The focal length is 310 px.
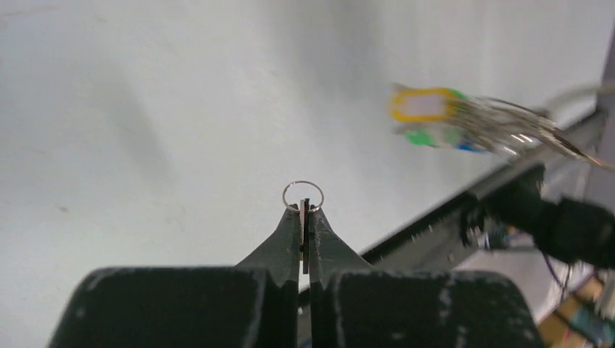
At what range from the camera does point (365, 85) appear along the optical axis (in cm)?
30.4

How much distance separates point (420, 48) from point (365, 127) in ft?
0.324

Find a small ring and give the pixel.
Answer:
[304, 196]

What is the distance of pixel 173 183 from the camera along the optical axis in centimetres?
24.5

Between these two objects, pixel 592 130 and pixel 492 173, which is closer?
pixel 492 173

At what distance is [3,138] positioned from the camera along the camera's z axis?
18.6 cm

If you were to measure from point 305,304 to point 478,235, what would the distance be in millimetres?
485

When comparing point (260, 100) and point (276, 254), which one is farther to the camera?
point (260, 100)

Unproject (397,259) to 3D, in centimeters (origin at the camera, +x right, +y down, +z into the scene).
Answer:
(11.9, 11.5, 42.1)

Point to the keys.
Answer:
[449,119]

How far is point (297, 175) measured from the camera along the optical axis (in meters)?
0.301

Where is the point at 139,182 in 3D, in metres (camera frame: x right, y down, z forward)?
(-0.128, 0.006, 0.233)

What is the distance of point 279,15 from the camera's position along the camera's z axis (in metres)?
0.240

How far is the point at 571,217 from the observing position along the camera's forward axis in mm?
403

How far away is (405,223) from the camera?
1.358 ft

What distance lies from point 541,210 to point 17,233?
1.892 ft

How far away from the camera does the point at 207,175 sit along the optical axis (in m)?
0.257

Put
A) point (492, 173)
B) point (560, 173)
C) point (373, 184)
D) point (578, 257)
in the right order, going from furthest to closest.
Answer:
point (560, 173) → point (492, 173) → point (578, 257) → point (373, 184)

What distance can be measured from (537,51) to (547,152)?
0.669 ft
